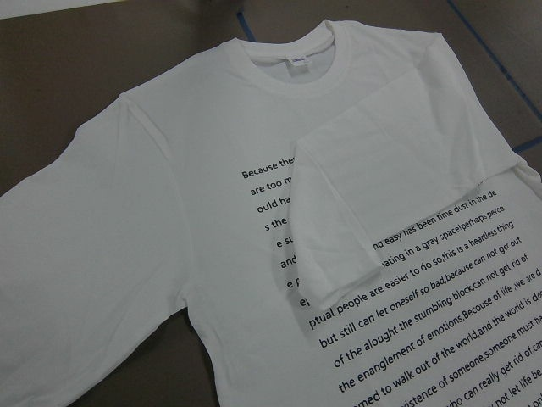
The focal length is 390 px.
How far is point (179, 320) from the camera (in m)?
0.378
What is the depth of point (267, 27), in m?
0.564
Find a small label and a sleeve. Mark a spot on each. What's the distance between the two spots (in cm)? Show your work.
Small label: pixel (298, 61), depth ≈ 55.0 cm
Sleeve: pixel (96, 254), depth ≈ 38.5 cm
Difference in the image plane ≈ 32.5 cm
Depth difference = 55.0 - 38.5 = 16.5 cm
Total distance = √(difference in the image plane² + depth difference²) = √(32.5² + 16.5²) = 36.4 cm
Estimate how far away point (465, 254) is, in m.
0.481
